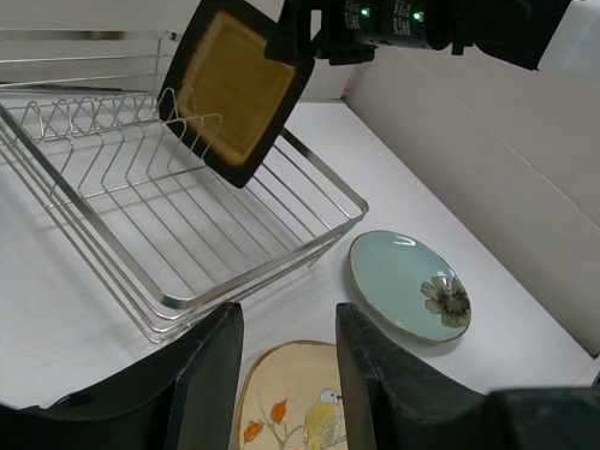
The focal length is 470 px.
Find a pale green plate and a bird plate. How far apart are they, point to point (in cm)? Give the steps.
Pale green plate: at (403, 280), depth ≈ 68.4 cm
Bird plate: at (296, 431), depth ≈ 45.1 cm
Gap in the image plane ≈ 20.1 cm
Depth gap = 68.4 − 45.1 = 23.3 cm
Straight-line distance = √(gap in the image plane² + depth gap²) = √(20.1² + 23.3²) = 30.8 cm
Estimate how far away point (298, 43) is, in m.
0.461
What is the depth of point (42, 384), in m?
0.390
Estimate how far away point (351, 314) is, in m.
0.127
